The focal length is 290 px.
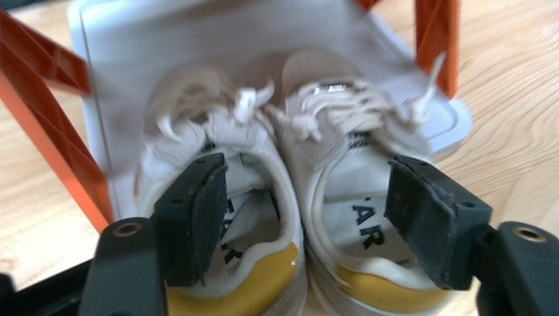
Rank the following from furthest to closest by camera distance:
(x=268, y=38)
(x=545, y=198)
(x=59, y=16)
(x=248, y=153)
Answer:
(x=59, y=16) > (x=268, y=38) > (x=545, y=198) > (x=248, y=153)

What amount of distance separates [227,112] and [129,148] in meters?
0.119

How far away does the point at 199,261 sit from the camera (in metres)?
0.067

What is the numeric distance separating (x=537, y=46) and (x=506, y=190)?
15.2cm

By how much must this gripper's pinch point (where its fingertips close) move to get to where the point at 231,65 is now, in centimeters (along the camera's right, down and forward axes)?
(-4.7, -7.8, 10.8)

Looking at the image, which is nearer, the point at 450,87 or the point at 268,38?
the point at 450,87

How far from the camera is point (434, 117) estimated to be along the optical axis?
193 millimetres

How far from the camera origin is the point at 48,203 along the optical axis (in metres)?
0.174

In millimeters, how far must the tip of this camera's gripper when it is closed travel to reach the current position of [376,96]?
43

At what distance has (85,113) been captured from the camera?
0.193 meters

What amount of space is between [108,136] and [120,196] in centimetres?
4.7

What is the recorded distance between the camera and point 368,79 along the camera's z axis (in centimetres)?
20.9

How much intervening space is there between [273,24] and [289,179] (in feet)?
0.638

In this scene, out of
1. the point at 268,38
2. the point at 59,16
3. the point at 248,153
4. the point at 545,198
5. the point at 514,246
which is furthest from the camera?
the point at 59,16

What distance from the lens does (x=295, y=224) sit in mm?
84

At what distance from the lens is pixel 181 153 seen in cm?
9.1

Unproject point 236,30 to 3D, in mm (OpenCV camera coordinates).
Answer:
(-35, -107, 240)

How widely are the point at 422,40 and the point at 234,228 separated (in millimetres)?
189

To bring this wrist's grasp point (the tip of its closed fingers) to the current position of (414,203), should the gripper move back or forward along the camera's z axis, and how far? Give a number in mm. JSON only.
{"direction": "back", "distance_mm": 32}

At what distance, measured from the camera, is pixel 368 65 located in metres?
0.218

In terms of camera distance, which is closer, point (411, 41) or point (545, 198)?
point (545, 198)

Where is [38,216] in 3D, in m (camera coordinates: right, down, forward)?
(-0.144, 0.036, 0.170)

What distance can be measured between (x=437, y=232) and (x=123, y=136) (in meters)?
0.188

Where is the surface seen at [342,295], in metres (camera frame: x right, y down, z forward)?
(0.018, 0.040, 0.082)

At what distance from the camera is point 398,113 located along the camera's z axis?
10.6cm

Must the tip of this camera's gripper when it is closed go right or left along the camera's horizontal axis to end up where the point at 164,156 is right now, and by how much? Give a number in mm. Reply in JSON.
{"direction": "left", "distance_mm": 47}
